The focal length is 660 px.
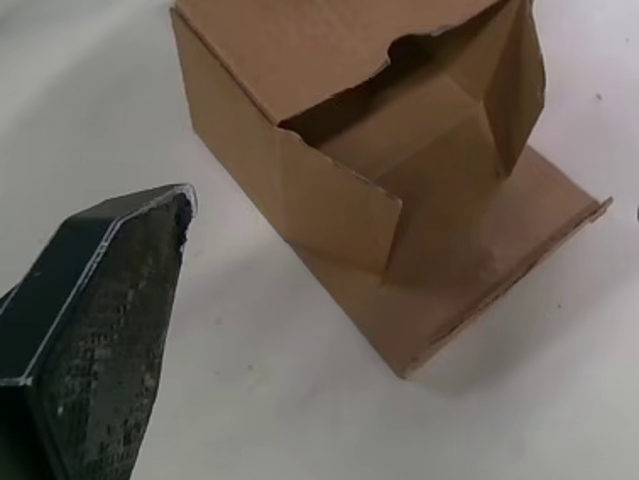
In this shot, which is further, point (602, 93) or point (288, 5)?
point (602, 93)

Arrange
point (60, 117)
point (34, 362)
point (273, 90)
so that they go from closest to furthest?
point (34, 362) → point (273, 90) → point (60, 117)

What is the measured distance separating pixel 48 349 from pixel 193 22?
0.486 feet

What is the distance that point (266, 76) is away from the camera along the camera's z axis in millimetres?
185

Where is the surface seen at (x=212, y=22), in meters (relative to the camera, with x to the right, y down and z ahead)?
(-0.031, -0.064, 0.192)

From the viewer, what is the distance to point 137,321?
3.25 inches

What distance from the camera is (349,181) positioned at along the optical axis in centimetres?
18.3

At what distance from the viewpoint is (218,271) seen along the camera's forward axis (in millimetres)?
228

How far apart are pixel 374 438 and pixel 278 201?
0.257 feet

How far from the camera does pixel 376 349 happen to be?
21.3cm

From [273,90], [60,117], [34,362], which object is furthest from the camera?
[60,117]

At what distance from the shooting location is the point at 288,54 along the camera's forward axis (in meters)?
0.188

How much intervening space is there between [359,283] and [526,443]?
72 mm

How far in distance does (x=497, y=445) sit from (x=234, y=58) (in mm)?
136

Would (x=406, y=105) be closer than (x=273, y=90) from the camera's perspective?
No

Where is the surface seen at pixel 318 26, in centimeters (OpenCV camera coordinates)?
(0.0, -6.3, 19.2)

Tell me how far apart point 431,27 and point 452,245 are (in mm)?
76

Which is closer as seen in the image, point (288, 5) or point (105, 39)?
point (288, 5)

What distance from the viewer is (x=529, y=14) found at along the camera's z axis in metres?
0.202

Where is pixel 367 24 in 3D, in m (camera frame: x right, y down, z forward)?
(0.014, -0.065, 0.193)

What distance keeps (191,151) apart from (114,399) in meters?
0.188

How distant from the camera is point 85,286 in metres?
0.069

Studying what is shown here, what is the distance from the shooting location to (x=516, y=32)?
0.211 m
